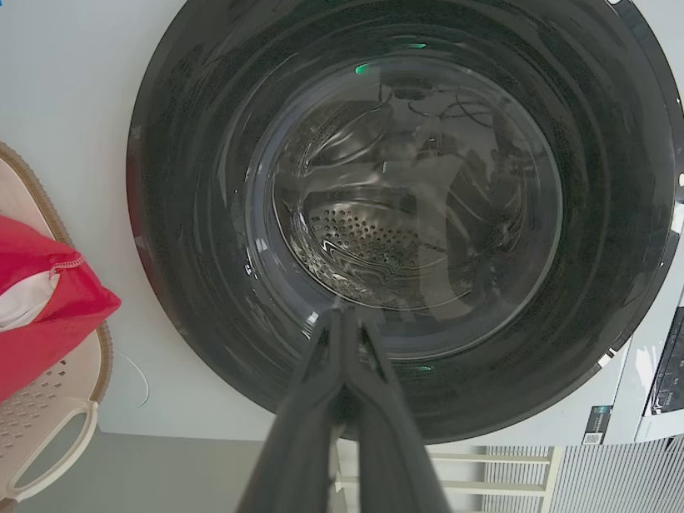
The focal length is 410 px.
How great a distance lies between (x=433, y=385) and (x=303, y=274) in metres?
0.172

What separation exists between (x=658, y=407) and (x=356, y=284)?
1.147ft

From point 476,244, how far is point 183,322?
0.285 m

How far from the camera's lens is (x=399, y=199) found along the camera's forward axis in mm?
386

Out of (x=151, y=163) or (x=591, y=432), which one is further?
(x=591, y=432)

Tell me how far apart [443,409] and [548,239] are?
191mm

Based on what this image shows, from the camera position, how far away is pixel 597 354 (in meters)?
0.348

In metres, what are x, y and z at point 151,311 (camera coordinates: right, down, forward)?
(-0.207, 0.060, 0.451)

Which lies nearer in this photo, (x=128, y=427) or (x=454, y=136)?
(x=454, y=136)

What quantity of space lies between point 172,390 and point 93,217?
0.227 meters

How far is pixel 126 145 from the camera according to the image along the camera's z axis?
0.366m

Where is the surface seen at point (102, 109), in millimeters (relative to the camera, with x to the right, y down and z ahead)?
(-207, -128, 354)

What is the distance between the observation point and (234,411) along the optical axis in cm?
50.3

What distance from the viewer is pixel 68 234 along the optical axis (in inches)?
16.40

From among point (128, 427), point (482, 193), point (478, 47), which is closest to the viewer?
point (478, 47)

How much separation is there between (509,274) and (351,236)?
0.506ft

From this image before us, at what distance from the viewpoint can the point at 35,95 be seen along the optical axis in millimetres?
360

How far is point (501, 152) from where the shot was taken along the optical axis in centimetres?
34.2

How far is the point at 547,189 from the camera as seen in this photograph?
0.339 m

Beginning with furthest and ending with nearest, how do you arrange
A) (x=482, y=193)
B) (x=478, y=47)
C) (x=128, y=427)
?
(x=128, y=427), (x=482, y=193), (x=478, y=47)

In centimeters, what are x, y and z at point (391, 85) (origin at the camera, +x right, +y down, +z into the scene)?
(4.1, -13.8, 32.7)

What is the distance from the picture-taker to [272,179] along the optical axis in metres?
0.381

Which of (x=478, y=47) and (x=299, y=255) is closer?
(x=478, y=47)
